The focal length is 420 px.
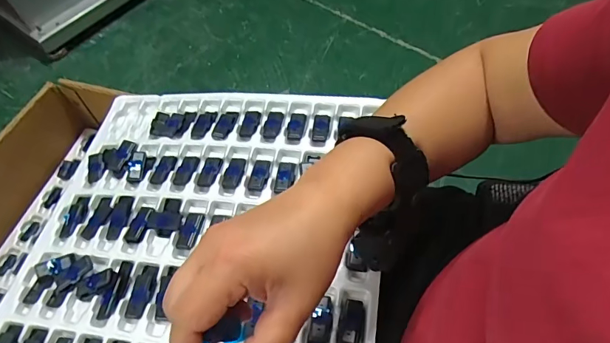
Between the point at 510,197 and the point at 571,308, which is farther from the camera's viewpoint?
the point at 510,197

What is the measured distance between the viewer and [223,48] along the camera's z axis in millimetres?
1221

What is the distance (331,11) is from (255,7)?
242mm

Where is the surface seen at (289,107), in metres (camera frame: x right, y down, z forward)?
(-0.018, -0.075, 0.486)

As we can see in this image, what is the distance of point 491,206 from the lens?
17.51 inches

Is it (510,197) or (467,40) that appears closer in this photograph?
(510,197)

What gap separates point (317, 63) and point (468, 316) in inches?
38.75

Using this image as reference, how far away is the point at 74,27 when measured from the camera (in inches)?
50.42

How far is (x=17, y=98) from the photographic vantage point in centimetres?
117.8

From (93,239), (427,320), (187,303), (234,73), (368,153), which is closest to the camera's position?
(187,303)

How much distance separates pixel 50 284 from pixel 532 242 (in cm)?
41.9

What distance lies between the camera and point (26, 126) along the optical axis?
31.41 inches

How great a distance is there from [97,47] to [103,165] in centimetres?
93.0

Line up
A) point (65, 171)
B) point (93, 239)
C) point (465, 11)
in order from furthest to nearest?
point (465, 11), point (65, 171), point (93, 239)

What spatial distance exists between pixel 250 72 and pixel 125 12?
53.0 centimetres

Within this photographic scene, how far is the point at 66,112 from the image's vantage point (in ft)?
2.816

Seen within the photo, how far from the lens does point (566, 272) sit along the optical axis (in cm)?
16.7

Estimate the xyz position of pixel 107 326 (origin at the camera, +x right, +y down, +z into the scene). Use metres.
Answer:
(-0.174, 0.136, 0.367)

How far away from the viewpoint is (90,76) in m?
1.190

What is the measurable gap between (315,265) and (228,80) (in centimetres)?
101.7

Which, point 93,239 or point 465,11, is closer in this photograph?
point 93,239

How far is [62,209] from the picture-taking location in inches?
17.77

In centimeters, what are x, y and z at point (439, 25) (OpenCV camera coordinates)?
(45.4, -49.1, 140.3)
